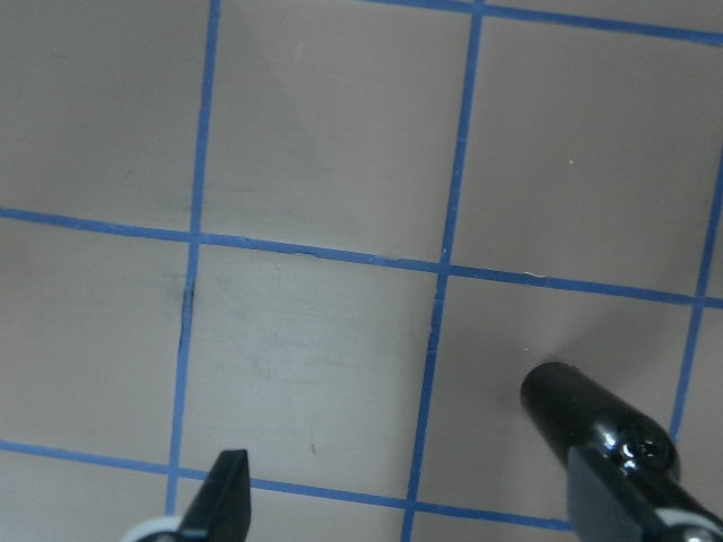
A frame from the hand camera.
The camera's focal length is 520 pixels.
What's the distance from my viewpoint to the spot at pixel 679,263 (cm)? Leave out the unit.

48.9

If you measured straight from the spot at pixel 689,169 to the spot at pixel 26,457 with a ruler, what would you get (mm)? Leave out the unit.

709

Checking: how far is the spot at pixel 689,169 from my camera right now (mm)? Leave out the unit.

481

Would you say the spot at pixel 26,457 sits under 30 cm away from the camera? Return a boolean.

false

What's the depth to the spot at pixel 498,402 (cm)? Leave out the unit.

50.8

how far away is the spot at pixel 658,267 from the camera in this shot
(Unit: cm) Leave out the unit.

49.0

